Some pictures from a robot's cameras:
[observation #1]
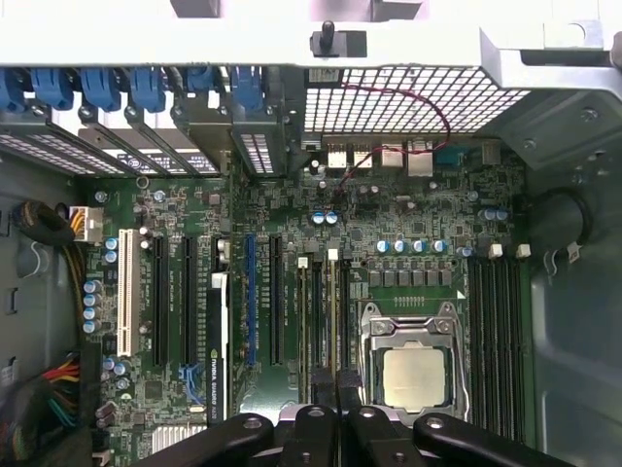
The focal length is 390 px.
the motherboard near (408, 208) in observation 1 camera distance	0.28 m.
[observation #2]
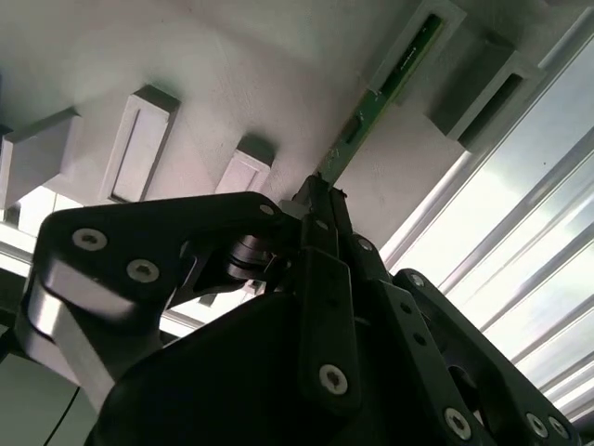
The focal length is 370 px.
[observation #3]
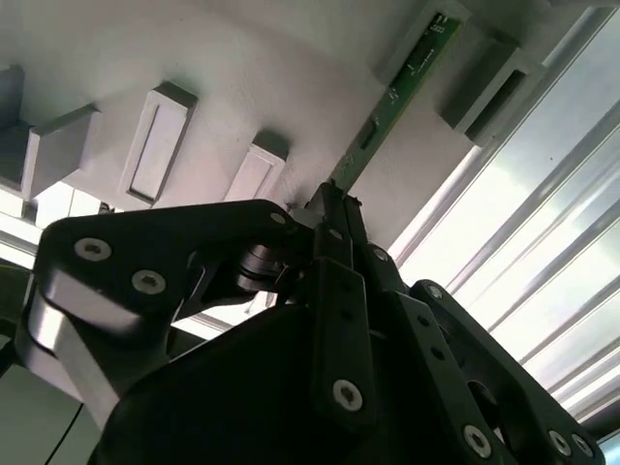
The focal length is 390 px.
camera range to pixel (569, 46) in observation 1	0.15 m.
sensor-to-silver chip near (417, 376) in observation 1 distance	0.27 m.
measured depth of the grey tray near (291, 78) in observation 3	0.17 m.
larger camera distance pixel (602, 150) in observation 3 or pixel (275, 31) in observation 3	Pixel (602, 150) in observation 3.
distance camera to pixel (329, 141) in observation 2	0.17 m.
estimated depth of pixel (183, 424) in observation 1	0.27 m.
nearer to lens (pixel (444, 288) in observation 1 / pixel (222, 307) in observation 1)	Pixel (222, 307) in observation 1.
